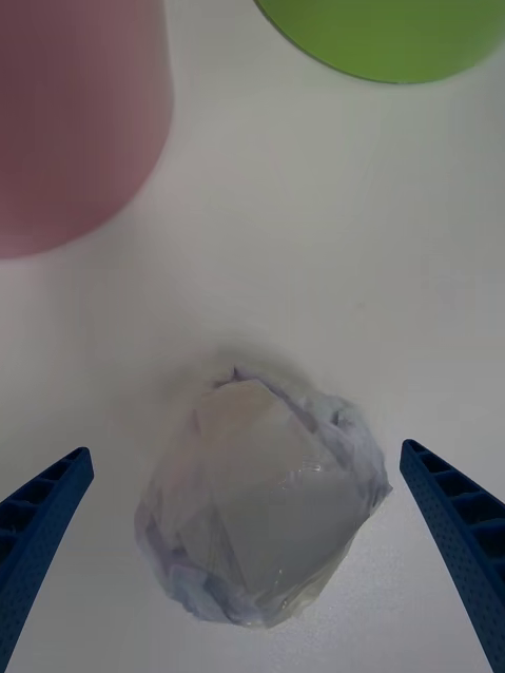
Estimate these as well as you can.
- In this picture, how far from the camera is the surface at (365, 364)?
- 176 mm
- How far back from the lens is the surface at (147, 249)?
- 178 mm
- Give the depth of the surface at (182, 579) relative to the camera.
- 105 mm
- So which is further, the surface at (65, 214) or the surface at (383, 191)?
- the surface at (383, 191)
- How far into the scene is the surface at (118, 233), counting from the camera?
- 179 mm
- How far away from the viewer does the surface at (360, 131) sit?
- 195 mm
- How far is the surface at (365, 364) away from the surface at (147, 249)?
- 106 mm
